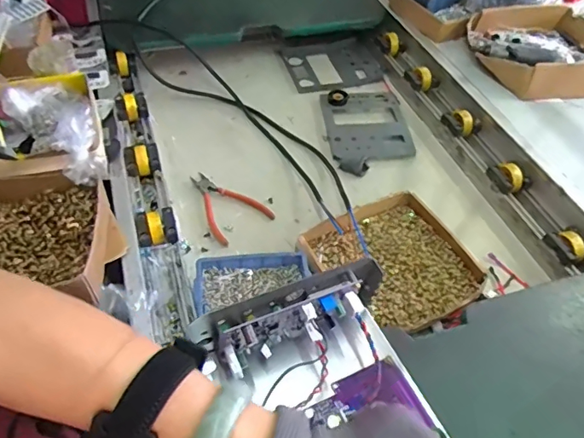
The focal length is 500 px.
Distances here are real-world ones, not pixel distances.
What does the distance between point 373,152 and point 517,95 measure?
0.27m

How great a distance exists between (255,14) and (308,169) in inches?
19.58

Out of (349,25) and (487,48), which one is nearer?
(487,48)

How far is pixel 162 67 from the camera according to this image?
1020mm

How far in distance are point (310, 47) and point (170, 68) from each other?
311mm

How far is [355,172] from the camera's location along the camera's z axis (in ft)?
2.82

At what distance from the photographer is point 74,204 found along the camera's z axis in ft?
2.00

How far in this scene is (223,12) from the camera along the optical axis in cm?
111.4

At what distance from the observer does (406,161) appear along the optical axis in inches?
35.42

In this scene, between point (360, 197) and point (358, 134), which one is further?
point (358, 134)

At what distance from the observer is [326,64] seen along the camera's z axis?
1.08 meters

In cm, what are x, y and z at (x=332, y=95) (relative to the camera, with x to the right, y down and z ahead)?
(7.8, -24.1, 97.0)

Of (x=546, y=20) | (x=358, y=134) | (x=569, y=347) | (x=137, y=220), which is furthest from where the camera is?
(x=546, y=20)

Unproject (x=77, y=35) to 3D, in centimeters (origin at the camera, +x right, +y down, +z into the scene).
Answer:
(-40.5, -34.6, 93.6)

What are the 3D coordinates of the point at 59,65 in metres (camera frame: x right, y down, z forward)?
(-0.347, -0.230, 0.740)

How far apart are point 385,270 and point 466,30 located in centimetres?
57.7

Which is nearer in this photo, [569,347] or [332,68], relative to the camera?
[569,347]

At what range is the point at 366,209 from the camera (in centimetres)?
74.8

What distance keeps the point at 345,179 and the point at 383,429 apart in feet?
2.01

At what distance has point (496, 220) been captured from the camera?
84.4 cm

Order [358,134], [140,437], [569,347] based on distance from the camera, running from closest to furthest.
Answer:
[140,437] → [569,347] → [358,134]

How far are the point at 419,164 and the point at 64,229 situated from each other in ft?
1.93

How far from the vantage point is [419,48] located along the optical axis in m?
1.02
